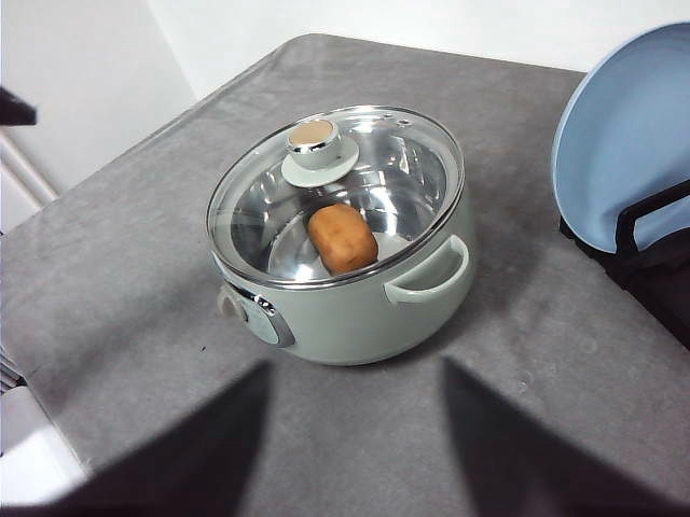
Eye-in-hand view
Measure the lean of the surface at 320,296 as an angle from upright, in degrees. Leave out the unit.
11
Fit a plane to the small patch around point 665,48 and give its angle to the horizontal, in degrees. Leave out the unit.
83
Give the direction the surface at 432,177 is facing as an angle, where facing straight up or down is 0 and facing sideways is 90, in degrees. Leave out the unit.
72
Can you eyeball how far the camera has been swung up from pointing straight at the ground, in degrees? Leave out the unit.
45
